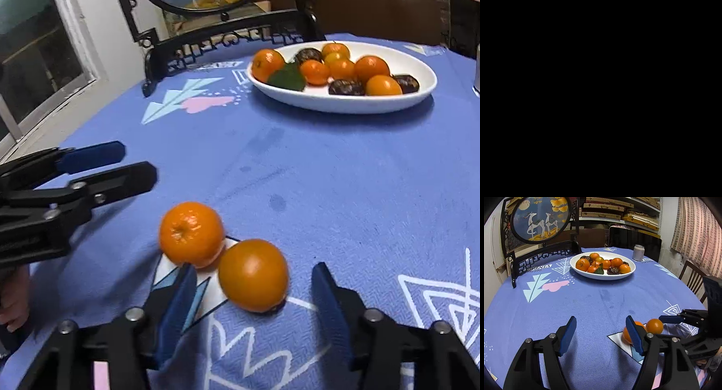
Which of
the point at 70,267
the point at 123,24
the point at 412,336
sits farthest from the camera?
the point at 123,24

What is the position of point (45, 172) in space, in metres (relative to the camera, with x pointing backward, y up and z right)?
(-0.145, 0.019, -0.148)

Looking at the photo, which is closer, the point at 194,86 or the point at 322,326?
the point at 322,326

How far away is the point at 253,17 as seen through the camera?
16.20 inches

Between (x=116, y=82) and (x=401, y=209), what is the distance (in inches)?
58.65

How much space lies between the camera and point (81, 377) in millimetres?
49

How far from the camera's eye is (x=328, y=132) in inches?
8.67

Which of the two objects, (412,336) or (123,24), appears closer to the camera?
(412,336)

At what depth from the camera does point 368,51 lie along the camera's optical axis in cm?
31.9

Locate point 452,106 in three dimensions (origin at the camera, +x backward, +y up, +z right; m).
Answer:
(-0.211, 0.117, 0.267)

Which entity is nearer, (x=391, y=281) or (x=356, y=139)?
(x=391, y=281)

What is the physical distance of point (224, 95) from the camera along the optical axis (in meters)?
0.342

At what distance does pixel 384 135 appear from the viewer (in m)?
0.200

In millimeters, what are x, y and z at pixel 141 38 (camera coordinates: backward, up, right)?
(-431, 343, -220)

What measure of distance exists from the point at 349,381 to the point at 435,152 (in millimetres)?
199

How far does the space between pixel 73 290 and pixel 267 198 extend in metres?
0.178

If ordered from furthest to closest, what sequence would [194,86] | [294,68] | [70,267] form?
[194,86]
[294,68]
[70,267]

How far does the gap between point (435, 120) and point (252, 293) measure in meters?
0.261

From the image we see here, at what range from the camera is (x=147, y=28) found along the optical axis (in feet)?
3.904

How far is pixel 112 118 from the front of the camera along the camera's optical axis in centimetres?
41.8

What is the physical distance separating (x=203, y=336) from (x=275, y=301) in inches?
1.83

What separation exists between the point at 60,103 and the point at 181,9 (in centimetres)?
108.1

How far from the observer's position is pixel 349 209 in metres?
0.156
